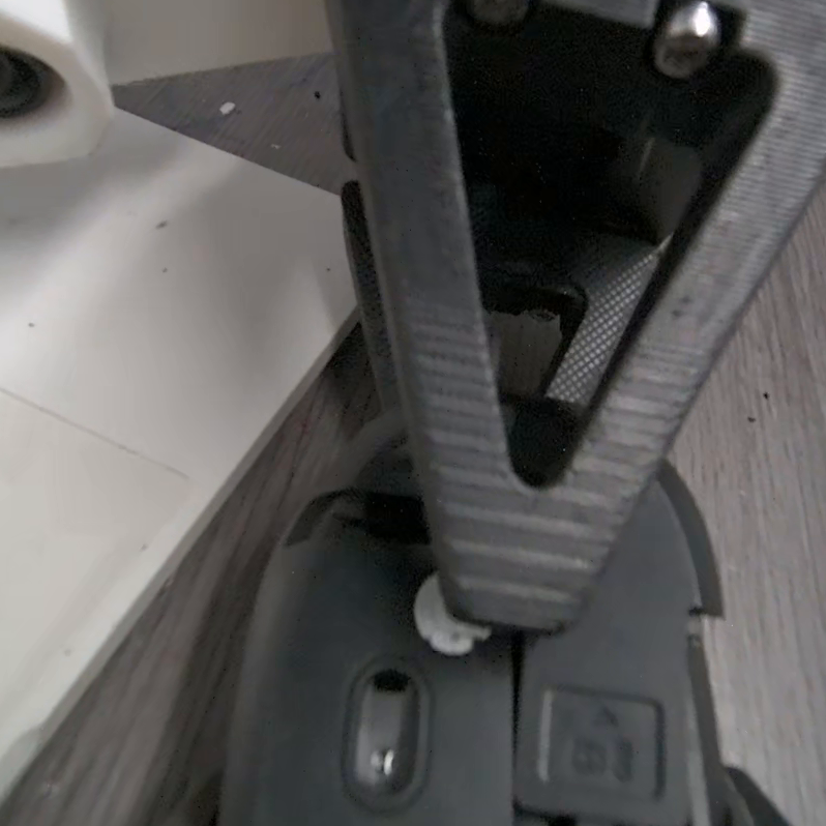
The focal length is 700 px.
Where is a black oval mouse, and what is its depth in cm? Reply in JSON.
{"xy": [458, 793], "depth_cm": 7.4}
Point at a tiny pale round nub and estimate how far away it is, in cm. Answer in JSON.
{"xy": [441, 621], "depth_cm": 8.3}
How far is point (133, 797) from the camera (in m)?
0.098
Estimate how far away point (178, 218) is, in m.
0.170
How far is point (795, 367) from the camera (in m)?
0.191
